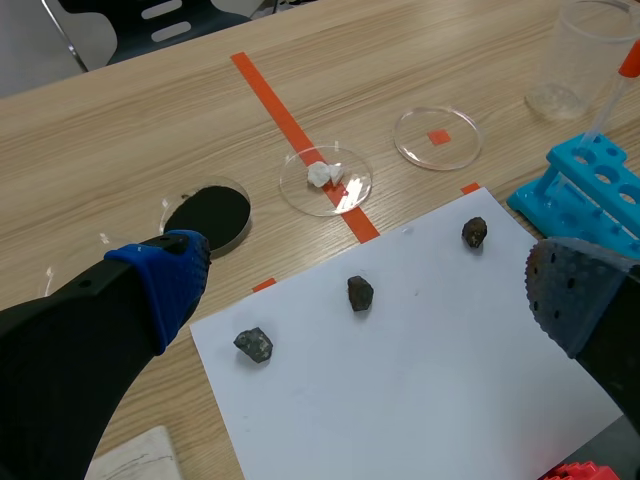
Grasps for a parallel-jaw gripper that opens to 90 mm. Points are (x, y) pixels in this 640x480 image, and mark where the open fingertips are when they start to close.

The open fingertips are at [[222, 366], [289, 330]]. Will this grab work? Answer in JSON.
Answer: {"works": true}

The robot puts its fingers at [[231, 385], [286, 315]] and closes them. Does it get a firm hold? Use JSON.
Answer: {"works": true}

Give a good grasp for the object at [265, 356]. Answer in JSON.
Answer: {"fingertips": [[229, 364], [282, 333]]}

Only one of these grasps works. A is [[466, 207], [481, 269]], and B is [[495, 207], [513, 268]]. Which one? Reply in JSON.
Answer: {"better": "A", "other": "misses"}

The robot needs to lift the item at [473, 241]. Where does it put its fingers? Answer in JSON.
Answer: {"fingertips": [[449, 237], [492, 236]]}

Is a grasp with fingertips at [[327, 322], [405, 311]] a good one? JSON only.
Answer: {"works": false, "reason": "slips"}

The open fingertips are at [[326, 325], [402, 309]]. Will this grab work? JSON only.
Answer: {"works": false, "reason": "slips"}

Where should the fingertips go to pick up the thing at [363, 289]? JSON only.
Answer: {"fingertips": [[335, 296], [385, 296]]}

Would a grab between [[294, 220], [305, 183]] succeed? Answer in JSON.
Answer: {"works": false, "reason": "finger_hits_object"}

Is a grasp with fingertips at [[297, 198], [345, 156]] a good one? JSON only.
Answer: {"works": true}

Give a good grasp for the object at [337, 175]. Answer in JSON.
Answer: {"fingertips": [[322, 197], [327, 162]]}

